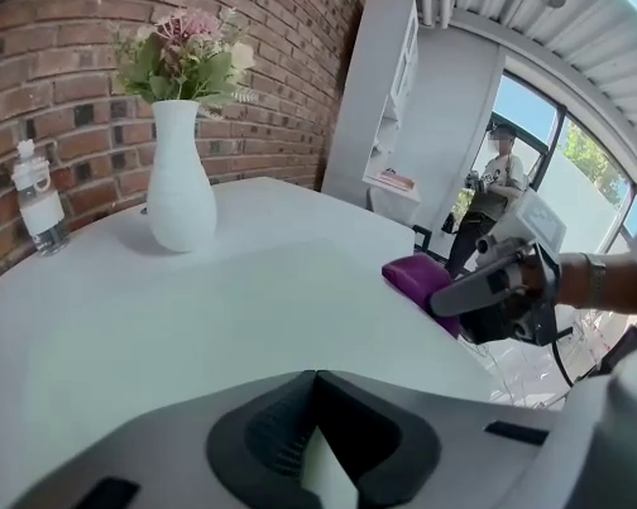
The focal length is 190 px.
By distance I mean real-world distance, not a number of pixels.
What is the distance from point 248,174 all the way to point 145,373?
2.443ft

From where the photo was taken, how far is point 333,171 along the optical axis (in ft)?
3.787

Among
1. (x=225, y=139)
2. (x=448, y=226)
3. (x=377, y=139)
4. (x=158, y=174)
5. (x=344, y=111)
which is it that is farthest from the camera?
(x=448, y=226)

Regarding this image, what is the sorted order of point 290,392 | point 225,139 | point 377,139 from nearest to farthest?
point 290,392
point 225,139
point 377,139

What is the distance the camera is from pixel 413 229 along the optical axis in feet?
3.530

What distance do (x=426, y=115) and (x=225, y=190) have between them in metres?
2.123

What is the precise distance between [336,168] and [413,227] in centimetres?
58.2

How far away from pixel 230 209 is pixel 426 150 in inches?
83.25

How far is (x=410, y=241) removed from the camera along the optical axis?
48.6 cm

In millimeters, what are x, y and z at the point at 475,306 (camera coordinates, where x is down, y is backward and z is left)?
(44, -147, -149)

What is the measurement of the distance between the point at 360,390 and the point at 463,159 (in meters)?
2.379

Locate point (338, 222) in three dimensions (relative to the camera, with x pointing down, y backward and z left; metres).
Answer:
(-0.078, -0.470, -0.048)

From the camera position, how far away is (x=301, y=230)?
0.392 metres

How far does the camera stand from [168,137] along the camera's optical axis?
178mm

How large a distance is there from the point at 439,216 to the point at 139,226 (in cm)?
239.7

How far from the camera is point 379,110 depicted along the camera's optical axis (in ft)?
2.969

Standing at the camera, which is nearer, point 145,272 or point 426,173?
point 145,272

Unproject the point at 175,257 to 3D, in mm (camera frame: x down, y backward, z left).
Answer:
(-1, -242, 211)

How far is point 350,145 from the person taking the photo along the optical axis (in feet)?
3.443

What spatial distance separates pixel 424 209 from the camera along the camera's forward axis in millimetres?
2010

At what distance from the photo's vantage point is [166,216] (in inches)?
8.21

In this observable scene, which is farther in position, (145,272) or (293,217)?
(293,217)

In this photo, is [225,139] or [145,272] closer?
[145,272]
